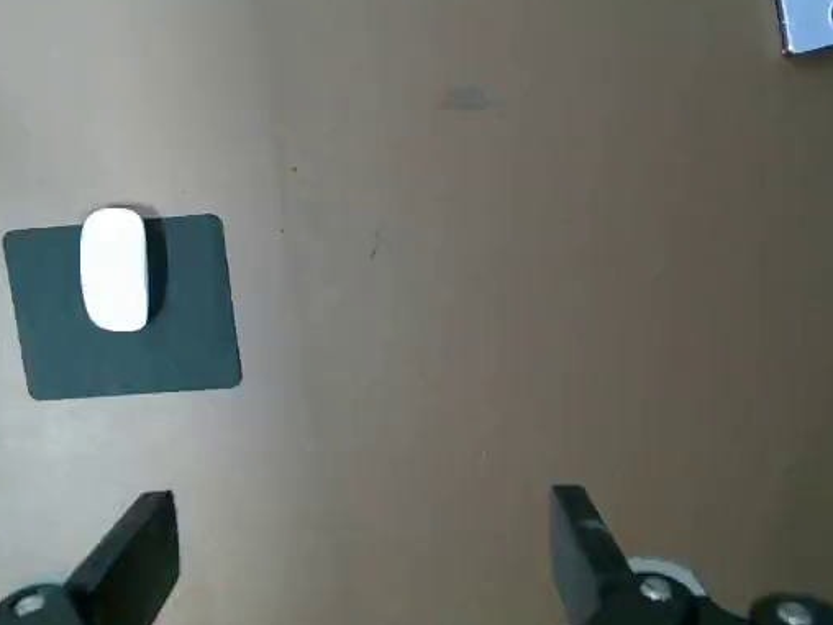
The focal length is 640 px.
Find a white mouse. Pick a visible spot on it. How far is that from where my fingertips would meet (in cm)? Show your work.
Where the fingertips would meet: at (369, 492), depth ≈ 15.6 cm
White mouse: at (115, 291), depth ≈ 56.6 cm
Ahead = object depth - fingertip depth = 56.6 - 15.6 = 41.0 cm
Right of the fingertips ≈ -25.0 cm
Down from the fingertips ≈ -3.6 cm
Straight-line distance = sqrt(ahead^2 + right^2 + down^2) = sqrt(41.0^2 + (-25.0)^2 + (-3.6)^2) = 48.2 cm
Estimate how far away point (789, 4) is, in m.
0.534
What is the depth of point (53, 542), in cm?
62.7
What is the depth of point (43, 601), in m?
0.096
